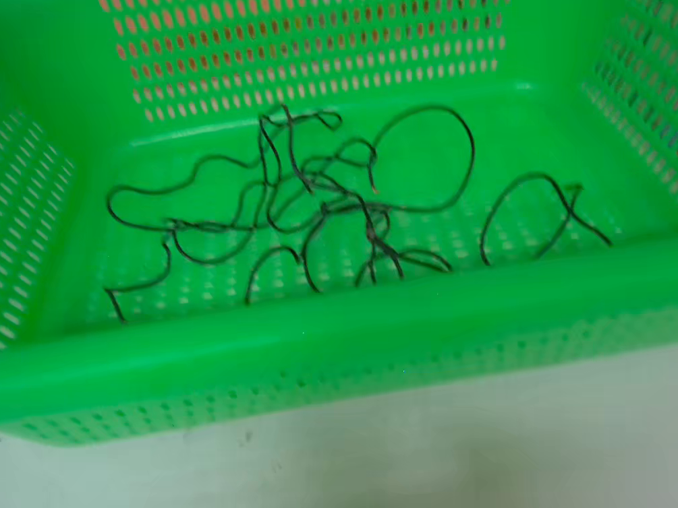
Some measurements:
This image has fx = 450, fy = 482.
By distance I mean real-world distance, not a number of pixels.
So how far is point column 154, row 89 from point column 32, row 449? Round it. 21 centimetres
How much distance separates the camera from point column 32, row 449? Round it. 19 centimetres
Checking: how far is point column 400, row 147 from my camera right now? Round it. 30 centimetres
